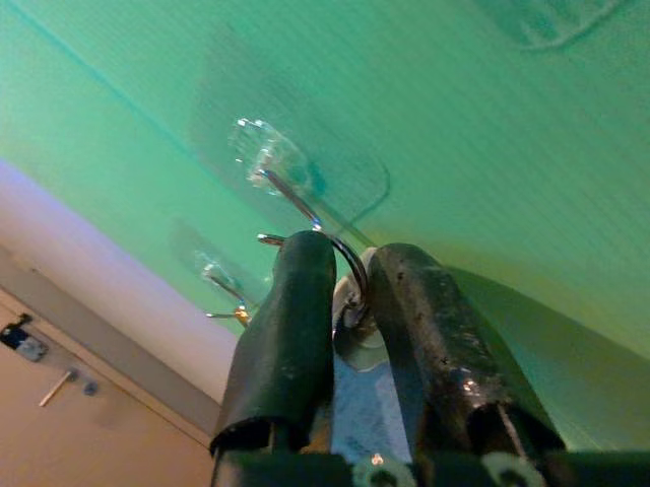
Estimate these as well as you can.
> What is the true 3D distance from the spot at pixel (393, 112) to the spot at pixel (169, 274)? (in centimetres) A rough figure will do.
approx. 22 cm
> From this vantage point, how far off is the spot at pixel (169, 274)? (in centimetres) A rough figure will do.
approx. 27 cm
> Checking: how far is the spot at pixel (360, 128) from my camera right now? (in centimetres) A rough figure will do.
approx. 10 cm
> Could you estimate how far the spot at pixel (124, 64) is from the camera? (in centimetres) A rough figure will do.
approx. 14 cm
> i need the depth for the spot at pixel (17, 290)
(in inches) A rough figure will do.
approx. 33 in
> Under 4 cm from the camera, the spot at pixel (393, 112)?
no
